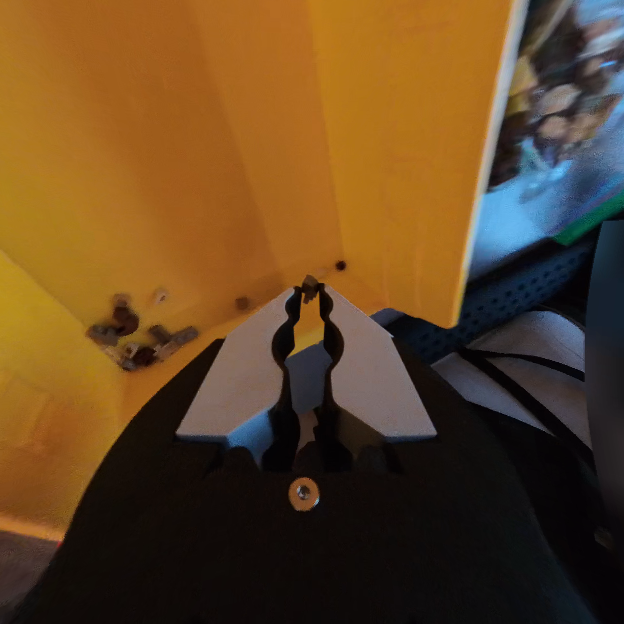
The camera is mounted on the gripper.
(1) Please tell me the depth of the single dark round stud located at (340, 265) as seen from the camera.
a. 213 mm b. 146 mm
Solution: a. 213 mm
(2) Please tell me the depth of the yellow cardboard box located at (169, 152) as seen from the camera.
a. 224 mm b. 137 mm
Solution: b. 137 mm
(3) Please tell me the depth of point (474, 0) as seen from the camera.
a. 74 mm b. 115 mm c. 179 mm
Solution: a. 74 mm
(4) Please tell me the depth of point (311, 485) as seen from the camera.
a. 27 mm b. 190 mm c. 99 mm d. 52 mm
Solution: d. 52 mm
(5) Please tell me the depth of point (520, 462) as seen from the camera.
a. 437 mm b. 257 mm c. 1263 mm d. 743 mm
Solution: b. 257 mm
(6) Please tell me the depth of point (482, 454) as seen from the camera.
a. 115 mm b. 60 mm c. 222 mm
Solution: b. 60 mm
